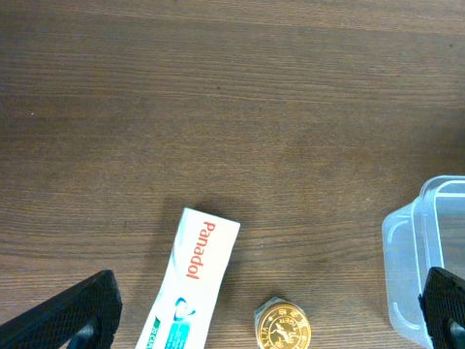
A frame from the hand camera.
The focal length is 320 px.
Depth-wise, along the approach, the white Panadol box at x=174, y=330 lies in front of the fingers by 9.1cm.
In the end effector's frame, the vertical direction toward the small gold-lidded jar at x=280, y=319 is down.
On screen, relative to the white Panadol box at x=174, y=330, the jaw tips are higher.
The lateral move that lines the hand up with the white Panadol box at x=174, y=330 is 7.5cm to the left.
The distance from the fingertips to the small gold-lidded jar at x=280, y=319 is 15.2cm.
